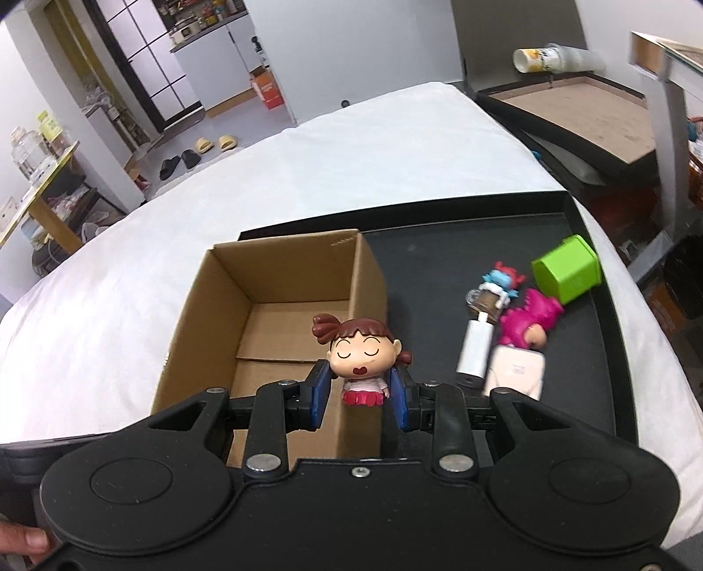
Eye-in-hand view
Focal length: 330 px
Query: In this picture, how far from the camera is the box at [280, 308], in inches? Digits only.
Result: 13.7
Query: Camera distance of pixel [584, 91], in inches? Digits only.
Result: 21.4
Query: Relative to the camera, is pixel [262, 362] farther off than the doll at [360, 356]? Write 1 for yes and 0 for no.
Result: 1
